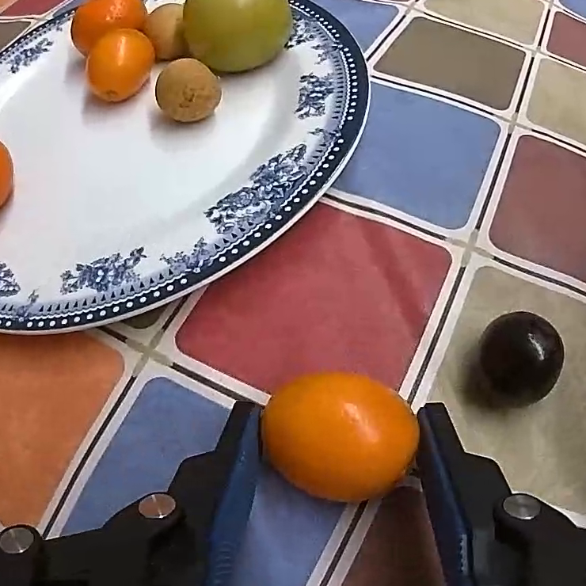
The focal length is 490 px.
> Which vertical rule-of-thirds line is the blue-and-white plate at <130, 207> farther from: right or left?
right
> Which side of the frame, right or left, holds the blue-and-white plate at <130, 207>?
left
